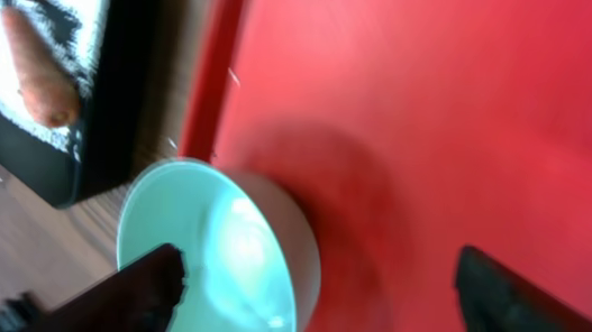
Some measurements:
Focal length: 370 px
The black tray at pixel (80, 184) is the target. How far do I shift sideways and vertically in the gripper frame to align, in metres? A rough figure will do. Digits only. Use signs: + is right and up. (-0.16, -0.06)
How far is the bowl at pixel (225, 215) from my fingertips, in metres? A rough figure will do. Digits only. 0.14
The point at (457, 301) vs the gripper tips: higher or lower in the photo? Lower
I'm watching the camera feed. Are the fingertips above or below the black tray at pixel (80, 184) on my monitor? Below
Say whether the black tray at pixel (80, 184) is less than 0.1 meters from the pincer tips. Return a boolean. False
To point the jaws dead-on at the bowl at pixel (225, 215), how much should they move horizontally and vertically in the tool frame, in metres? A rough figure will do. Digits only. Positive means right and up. (-0.06, -0.07)
